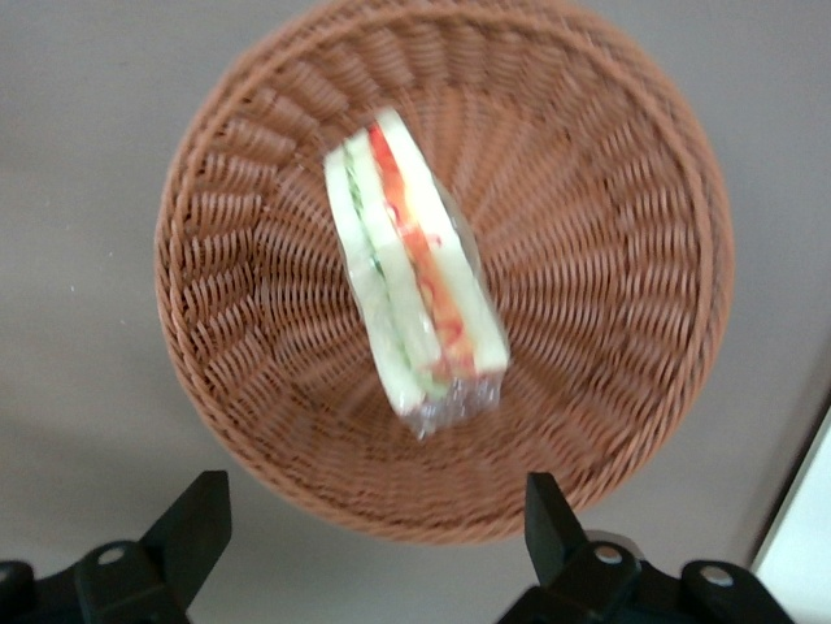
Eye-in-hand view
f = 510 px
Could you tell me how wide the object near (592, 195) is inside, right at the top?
about 27.3 cm
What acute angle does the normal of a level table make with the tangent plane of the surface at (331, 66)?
about 27°
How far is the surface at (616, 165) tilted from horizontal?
about 60°
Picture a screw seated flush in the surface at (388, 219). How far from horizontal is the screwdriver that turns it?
about 46°
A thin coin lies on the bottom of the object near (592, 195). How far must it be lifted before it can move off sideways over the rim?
about 4.5 cm
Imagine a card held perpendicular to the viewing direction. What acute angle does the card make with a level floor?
about 15°
